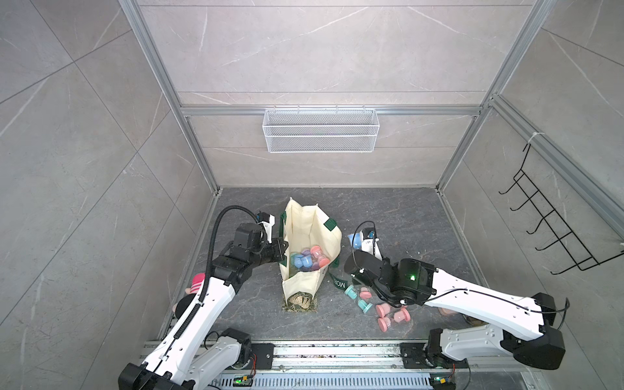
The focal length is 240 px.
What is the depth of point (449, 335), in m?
0.627
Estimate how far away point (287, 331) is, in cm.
80.3
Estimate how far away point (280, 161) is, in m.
1.174
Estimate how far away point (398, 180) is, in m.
1.255
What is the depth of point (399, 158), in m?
1.128
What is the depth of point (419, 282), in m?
0.452
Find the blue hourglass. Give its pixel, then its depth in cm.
(307, 261), 86.4 cm
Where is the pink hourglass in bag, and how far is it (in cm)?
(316, 251), 91.5 cm
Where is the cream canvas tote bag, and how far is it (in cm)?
(306, 226), 96.2 cm
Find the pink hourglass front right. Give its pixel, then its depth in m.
(403, 315), 0.816 m
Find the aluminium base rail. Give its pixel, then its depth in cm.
(309, 366), 74.4 cm
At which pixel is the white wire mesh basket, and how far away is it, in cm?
(355, 133), 90.3 cm
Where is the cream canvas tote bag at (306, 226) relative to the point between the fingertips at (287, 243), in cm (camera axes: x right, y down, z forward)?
5.3, -4.4, 18.4
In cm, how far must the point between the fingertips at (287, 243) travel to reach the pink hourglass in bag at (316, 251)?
17.4
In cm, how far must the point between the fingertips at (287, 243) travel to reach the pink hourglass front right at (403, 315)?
46.9
